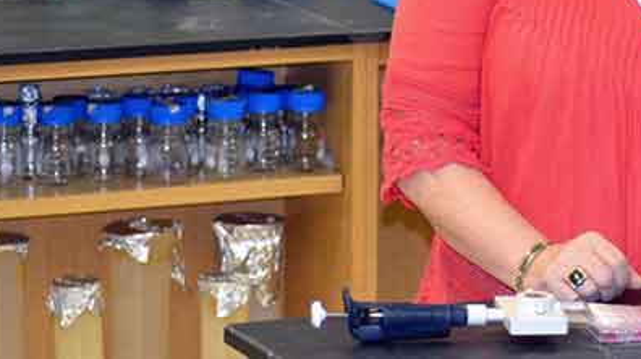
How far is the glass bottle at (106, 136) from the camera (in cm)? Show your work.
Opposite edges: (104, 100), (104, 183)
True size ~ 12.6 cm
Size in the image = 183 - 100 = 83 px
Focal length ~ 3040 px
Depth = focal length * true size / size in the image = 3040 * 12.6 / 83 = 461.5 cm
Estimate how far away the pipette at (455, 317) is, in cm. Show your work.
Opposite edges: (310, 317), (571, 317)
True size ~ 24.6 cm
Size in the image = 571 - 310 = 261 px
Depth = focal length * true size / size in the image = 3040 * 24.6 / 261 = 286.5 cm
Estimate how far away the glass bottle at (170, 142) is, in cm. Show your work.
Opposite edges: (169, 102), (170, 182)
True size ~ 12.3 cm
Size in the image = sqrt((170 - 169)**2 + (182 - 102)**2) = 80 px
Depth = focal length * true size / size in the image = 3040 * 12.3 / 80 = 467.4 cm
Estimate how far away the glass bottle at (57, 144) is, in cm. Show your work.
Opposite edges: (57, 103), (57, 185)
True size ~ 12.3 cm
Size in the image = 185 - 103 = 82 px
Depth = focal length * true size / size in the image = 3040 * 12.3 / 82 = 456.0 cm
